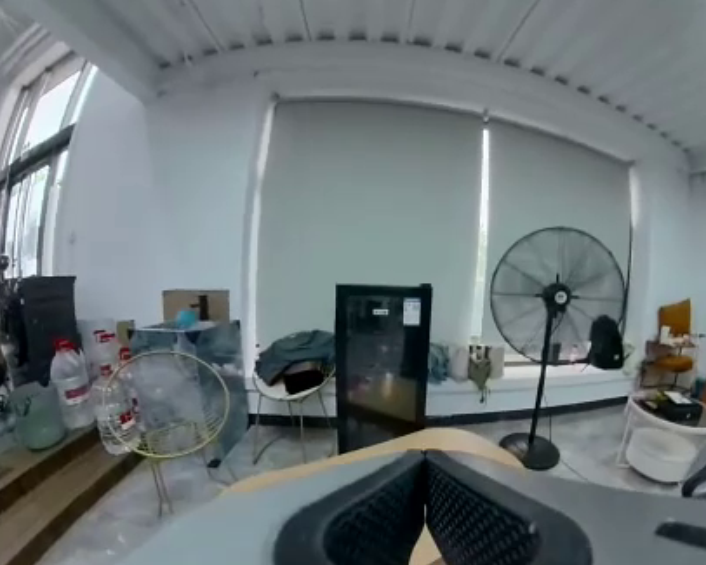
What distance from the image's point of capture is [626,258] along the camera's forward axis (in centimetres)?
177.6

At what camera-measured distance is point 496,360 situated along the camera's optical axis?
171.1cm

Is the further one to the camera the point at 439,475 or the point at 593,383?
the point at 593,383

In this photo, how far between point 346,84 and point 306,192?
3.162 ft

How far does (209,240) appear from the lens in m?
1.938

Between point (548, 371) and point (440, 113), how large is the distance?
245.2 centimetres

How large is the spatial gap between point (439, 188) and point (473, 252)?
593 millimetres

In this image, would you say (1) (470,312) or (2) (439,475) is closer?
(2) (439,475)

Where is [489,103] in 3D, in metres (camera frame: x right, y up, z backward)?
(1.065, 1.596, -1.868)

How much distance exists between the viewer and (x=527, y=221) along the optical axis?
192.0 centimetres

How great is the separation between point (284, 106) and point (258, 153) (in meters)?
0.524

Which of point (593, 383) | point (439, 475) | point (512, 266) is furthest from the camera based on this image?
point (593, 383)

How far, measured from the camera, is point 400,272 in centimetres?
201.1

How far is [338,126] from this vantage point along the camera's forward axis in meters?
2.089

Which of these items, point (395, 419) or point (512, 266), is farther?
point (512, 266)

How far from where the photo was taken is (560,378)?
5.376ft

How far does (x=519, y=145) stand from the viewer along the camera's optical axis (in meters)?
1.938

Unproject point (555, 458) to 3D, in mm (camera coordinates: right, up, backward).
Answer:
(1182, -1058, -1046)

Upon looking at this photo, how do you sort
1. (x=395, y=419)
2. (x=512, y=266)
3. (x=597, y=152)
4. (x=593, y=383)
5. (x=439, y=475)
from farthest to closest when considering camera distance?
1. (x=597, y=152)
2. (x=593, y=383)
3. (x=512, y=266)
4. (x=395, y=419)
5. (x=439, y=475)

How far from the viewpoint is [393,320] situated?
103.2cm

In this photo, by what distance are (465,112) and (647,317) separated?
2.647 metres

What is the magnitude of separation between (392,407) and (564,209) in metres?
2.298

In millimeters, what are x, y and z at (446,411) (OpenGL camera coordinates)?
(668, -965, -1716)
